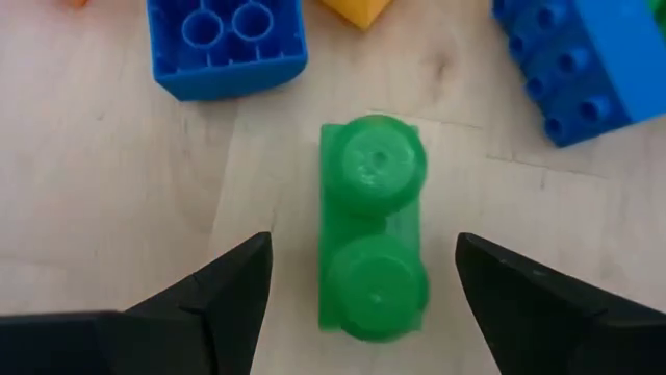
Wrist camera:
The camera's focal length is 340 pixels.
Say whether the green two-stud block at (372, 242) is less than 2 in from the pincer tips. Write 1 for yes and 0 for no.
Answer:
1
